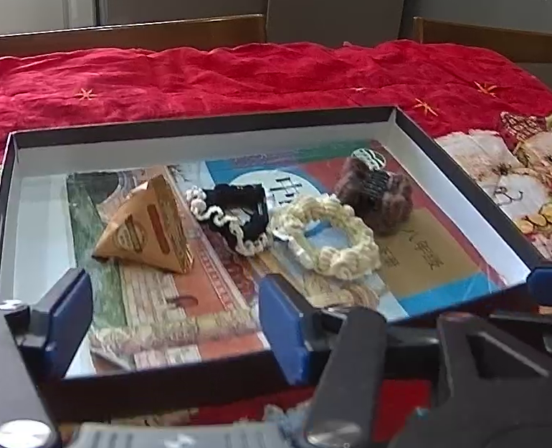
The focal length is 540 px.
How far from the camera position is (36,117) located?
0.431m

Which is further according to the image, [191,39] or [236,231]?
[191,39]

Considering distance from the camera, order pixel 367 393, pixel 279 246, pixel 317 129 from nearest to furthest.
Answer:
1. pixel 367 393
2. pixel 279 246
3. pixel 317 129

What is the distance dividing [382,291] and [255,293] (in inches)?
3.09

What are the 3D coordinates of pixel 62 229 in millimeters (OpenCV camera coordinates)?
(-138, 5, 328)

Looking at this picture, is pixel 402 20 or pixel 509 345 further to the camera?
pixel 402 20

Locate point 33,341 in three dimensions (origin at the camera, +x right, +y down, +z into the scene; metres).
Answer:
(-0.048, 0.025, 0.098)

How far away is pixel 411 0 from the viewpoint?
1.574 m

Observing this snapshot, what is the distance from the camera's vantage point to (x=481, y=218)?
362 mm

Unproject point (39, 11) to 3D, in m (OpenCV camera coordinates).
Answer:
(-0.751, -0.677, 1.492)

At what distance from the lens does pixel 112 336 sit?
0.880ft

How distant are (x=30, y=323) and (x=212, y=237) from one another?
241mm

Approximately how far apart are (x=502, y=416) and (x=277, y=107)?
17.87 inches

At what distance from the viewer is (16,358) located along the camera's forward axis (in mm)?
79

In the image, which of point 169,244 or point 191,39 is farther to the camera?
point 191,39

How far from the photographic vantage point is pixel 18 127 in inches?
16.39

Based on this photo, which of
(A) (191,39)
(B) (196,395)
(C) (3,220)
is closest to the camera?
(B) (196,395)

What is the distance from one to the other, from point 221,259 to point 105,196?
3.84 inches

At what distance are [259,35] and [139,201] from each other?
1.436 ft

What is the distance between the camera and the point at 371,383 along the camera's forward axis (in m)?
0.080

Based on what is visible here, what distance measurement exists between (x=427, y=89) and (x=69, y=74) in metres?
0.390

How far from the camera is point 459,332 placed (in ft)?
0.317

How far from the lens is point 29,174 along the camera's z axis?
359mm
